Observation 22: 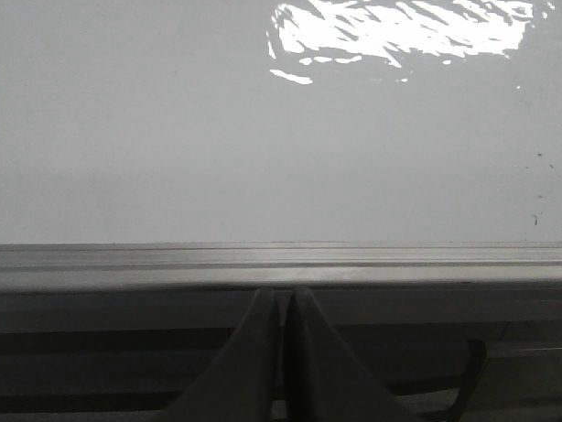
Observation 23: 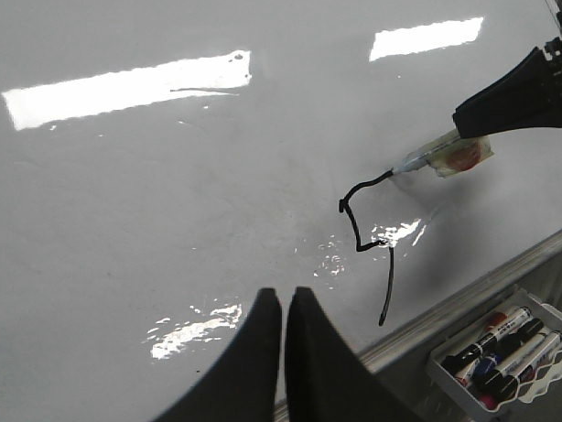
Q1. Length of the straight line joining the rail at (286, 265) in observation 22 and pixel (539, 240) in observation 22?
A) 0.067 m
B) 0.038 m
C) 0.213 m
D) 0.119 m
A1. D

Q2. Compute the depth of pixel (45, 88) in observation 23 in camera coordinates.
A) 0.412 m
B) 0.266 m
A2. B

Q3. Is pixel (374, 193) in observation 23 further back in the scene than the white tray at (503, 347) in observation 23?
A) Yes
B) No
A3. B

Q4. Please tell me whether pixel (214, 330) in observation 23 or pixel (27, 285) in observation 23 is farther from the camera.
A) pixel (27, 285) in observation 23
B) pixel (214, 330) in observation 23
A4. B

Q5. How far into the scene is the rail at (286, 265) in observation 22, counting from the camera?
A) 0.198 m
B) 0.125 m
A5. A

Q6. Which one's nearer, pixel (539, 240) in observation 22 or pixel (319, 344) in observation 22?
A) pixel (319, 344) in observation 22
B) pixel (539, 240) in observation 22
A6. A

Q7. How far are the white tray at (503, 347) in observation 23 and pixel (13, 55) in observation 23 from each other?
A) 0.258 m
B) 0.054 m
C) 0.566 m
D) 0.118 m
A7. C

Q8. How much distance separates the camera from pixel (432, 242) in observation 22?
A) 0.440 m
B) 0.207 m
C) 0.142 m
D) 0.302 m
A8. B

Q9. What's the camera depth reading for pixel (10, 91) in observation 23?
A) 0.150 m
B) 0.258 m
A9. B

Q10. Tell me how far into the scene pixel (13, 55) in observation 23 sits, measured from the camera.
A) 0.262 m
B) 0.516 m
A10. A

